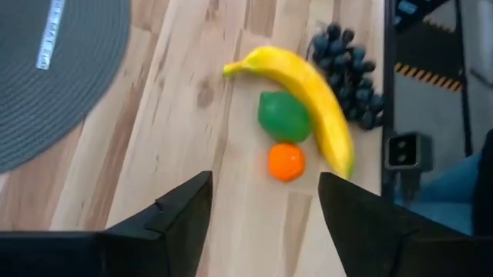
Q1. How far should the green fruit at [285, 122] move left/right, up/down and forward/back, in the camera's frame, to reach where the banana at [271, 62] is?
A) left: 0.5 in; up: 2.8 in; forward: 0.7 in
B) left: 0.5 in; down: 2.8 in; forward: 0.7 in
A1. A

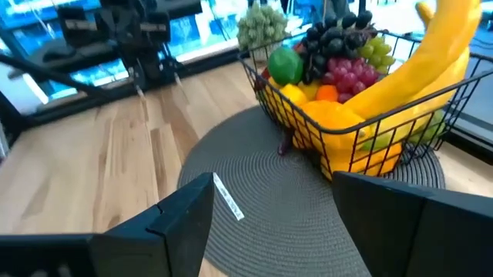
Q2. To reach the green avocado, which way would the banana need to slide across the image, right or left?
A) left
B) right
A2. A

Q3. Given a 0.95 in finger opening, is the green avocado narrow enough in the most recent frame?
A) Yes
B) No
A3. B

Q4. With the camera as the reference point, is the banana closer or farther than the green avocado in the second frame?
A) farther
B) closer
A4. B

